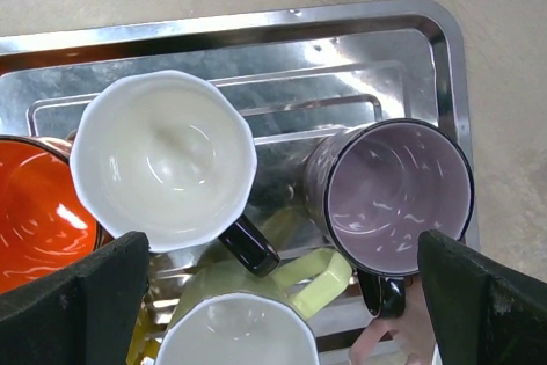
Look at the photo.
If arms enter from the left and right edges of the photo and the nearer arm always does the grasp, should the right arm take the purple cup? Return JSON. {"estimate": "yes"}
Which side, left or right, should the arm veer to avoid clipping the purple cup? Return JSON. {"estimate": "left"}
